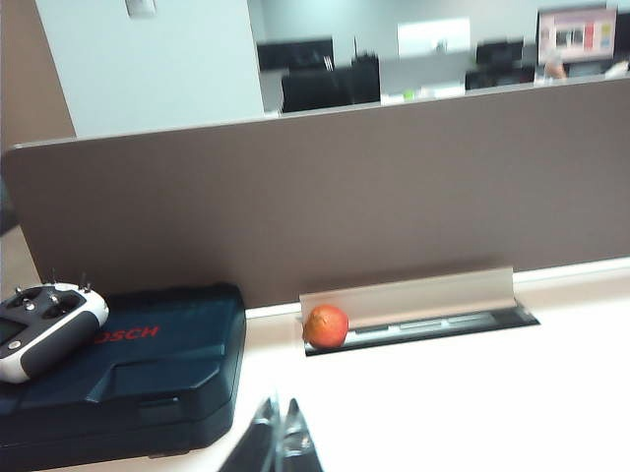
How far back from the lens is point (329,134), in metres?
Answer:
Depth: 0.690 metres.
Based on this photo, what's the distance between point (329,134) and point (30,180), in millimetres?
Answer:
Roughly 460 millimetres in a straight line.
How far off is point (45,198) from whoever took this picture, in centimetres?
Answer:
Its depth is about 69.4 centimetres.
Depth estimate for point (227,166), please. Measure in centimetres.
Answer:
Its depth is about 69.6 centimetres.
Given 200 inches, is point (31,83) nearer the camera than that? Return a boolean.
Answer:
True
